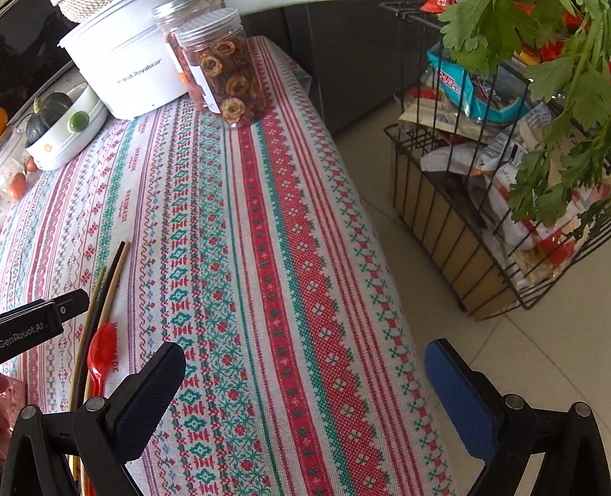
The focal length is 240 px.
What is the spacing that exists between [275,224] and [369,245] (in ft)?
0.22

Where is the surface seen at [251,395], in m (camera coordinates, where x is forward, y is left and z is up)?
(0.149, 0.032, -0.082)

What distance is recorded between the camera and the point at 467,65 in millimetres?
76

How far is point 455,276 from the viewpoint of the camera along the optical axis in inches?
15.57

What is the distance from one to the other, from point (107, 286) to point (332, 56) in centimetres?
53.6

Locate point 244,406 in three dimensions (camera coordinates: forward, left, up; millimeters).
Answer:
(147, 37, -88)

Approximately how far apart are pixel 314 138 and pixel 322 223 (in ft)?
0.32

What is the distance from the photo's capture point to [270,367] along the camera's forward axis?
0.509ft

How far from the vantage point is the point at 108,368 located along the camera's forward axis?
167 mm

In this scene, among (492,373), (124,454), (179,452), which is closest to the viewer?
(124,454)

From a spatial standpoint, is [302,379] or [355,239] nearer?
[302,379]

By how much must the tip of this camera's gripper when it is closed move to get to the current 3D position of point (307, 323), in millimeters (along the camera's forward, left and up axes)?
(33, 1, -3)

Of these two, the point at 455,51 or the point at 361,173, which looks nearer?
the point at 455,51

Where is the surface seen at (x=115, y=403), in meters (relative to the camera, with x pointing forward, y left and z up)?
(0.063, 0.059, -0.045)

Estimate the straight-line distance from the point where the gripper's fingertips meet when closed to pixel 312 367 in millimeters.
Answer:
33

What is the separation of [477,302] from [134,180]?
0.47m

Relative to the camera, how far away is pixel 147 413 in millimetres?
72

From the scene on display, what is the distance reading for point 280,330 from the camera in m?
0.16

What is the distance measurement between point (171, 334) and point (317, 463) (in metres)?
0.13

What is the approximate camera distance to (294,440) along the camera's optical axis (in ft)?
0.43

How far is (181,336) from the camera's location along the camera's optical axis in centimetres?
17.4

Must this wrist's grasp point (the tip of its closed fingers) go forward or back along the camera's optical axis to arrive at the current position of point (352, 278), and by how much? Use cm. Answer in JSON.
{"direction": "forward", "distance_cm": 4.2}

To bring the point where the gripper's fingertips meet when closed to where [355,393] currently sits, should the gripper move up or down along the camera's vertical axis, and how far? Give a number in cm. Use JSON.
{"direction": "down", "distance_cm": 3.7}

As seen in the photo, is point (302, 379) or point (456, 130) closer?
point (302, 379)

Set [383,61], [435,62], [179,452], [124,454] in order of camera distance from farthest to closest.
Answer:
1. [383,61]
2. [435,62]
3. [179,452]
4. [124,454]

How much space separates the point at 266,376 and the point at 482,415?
121 mm

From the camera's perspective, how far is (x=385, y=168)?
59.9 cm
